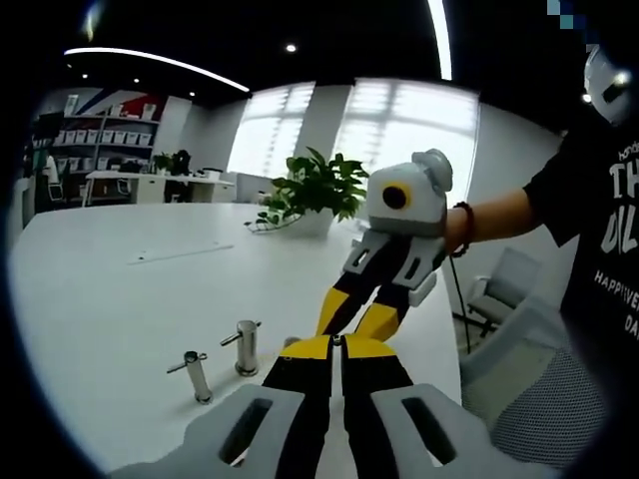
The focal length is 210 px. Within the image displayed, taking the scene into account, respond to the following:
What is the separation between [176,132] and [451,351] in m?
6.116

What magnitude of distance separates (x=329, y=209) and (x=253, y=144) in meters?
3.778

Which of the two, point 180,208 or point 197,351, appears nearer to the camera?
point 197,351

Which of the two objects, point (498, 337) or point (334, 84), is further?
point (334, 84)

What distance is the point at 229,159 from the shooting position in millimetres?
4011

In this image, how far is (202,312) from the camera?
0.247 metres

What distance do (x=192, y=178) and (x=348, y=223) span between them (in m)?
2.887

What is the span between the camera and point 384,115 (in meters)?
2.398

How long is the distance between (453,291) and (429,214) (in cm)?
246.5

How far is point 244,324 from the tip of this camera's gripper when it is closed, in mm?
103

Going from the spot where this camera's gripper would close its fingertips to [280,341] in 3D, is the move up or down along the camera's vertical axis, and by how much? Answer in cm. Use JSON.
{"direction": "down", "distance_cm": 7.1}

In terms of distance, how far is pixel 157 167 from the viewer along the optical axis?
224.9 cm

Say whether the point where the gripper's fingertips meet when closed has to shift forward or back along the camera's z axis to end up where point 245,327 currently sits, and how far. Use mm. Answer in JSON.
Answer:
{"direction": "forward", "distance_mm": 54}

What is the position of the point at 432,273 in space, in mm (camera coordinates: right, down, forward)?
(84, 26, 162)

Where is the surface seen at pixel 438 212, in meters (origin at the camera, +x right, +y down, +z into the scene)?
(0.092, -0.026, 0.165)

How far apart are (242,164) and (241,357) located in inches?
175.51

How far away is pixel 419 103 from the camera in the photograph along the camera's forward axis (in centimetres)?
215.7

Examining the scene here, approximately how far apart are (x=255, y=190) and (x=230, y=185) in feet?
6.255

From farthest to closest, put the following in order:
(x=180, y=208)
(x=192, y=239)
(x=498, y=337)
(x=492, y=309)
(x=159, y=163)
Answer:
1. (x=159, y=163)
2. (x=492, y=309)
3. (x=180, y=208)
4. (x=192, y=239)
5. (x=498, y=337)

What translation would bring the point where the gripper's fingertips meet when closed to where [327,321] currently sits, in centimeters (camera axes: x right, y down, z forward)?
(-0.7, 0.2, 3.8)

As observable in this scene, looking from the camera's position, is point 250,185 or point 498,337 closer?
point 498,337

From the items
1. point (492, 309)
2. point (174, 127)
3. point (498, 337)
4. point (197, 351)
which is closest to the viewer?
point (197, 351)

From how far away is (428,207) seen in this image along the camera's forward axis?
163mm

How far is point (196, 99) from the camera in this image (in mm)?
3801

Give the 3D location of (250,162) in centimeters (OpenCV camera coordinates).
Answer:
(-162.2, -159.4, 375.3)

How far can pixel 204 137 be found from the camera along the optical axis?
4.521 metres

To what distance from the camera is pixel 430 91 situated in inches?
81.00
